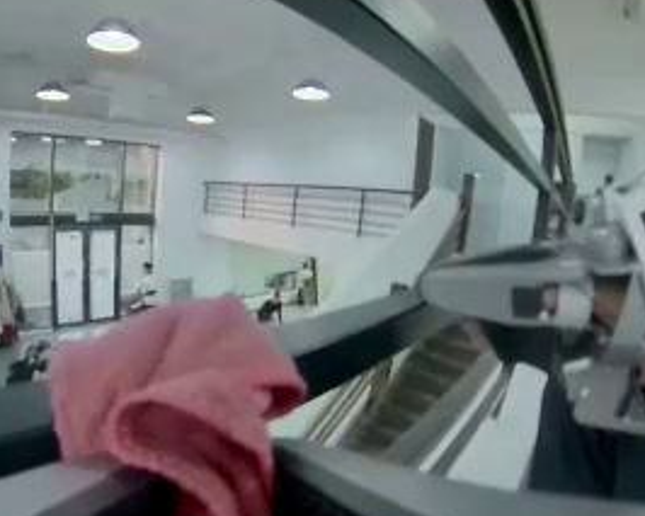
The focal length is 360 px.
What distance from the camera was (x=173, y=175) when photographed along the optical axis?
7714 millimetres

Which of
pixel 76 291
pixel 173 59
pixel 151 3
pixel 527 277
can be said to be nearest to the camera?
pixel 527 277

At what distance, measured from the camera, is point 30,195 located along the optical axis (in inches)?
211.49

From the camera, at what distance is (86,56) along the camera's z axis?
4231 mm

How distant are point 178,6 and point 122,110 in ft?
8.033

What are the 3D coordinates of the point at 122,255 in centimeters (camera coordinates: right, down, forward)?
(-441.8, -5.7, 730.0)

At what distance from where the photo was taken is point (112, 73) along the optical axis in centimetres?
472.9

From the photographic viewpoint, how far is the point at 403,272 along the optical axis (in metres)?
4.020

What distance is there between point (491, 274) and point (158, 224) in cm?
831.1

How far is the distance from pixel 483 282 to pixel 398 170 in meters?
6.064

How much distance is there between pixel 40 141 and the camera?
17.599 feet

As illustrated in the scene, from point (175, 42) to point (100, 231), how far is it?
14.816ft

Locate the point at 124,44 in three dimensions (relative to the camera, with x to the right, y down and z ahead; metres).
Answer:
(-1.758, -2.083, 2.819)

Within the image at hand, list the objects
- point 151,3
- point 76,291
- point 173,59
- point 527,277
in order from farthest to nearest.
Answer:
point 76,291, point 173,59, point 151,3, point 527,277

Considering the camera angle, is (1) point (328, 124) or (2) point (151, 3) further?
(1) point (328, 124)

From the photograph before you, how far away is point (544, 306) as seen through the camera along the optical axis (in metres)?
0.224

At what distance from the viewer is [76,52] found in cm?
402.1

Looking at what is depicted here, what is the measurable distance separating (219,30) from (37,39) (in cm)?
254.0

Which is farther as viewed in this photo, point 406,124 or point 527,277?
point 406,124

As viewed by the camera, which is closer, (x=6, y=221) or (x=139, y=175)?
(x=6, y=221)

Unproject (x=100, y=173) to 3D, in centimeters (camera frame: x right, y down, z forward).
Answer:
(-456.0, -184.7, 657.3)

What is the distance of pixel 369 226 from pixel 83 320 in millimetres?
6233

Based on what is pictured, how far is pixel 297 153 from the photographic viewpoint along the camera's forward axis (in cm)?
700.6
